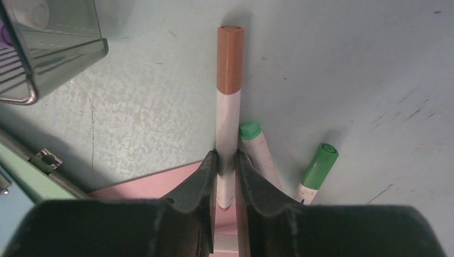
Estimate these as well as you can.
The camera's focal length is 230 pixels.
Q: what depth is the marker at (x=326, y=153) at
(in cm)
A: 13.8 centimetres
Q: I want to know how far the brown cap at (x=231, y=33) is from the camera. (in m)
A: 0.101 metres
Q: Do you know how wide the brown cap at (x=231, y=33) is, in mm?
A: 12 millimetres
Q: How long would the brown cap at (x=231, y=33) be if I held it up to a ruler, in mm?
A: 32 millimetres
